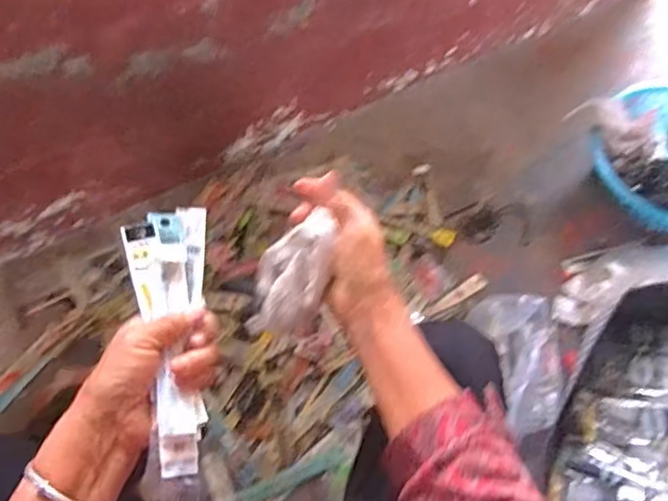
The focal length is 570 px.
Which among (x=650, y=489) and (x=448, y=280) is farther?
(x=448, y=280)

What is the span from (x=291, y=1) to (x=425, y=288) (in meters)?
0.544

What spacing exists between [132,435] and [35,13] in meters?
0.661

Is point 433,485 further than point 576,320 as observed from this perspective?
No

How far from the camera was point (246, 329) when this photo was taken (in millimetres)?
948

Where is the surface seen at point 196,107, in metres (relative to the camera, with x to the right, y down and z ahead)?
(-0.248, -0.260, 1.049)

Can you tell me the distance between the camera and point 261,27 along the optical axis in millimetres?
975

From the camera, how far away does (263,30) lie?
98.3 cm

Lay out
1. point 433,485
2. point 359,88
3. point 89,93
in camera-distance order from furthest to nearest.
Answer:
point 359,88
point 89,93
point 433,485

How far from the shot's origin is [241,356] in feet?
3.107

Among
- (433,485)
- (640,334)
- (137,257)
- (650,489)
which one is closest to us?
(433,485)

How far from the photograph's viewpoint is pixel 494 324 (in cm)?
83.9

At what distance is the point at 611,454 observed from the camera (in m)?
0.767

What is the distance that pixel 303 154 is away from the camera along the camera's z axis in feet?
4.005

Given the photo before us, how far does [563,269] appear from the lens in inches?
39.06

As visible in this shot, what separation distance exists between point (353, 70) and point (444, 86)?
8.98 inches

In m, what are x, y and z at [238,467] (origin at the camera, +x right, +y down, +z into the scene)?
(-0.138, 0.319, 0.872)

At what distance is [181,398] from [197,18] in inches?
27.62

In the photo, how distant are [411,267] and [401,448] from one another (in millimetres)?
622

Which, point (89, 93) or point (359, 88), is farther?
point (359, 88)

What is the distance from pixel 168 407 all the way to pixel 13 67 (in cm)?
67.2

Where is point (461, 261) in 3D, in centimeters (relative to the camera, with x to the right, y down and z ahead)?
(23.3, 2.0, 102.1)

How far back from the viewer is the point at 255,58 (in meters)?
1.018
